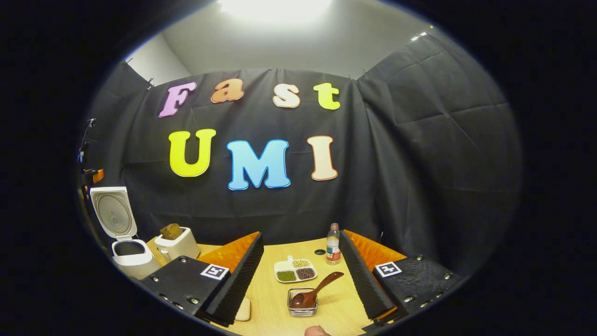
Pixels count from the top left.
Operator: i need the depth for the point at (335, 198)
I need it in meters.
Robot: Around 0.895 m.
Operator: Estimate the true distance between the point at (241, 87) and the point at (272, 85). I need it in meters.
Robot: I'd say 0.219 m.
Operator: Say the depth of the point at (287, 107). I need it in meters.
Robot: About 0.894 m.
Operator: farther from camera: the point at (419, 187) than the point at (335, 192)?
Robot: no
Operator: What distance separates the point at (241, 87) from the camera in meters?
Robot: It's about 0.829 m away.
